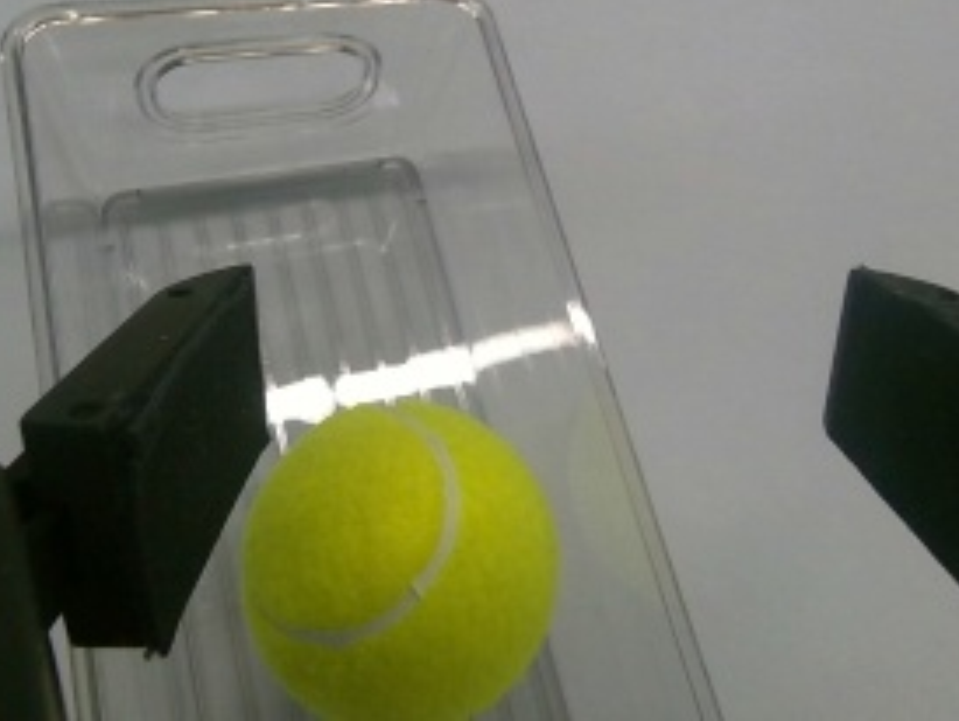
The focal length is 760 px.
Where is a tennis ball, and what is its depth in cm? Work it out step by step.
Pixel: (400, 561)
Edges: (243, 560), (558, 560)
Apparent size = 558 - 243 = 315 px
Actual size ≈ 6.0 cm
Depth = focal length · actual size / apparent size = 760 · 6.0 / 315 = 14.5 cm
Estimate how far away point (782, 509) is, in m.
0.231
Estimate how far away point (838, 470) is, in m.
0.240
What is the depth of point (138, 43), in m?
0.160
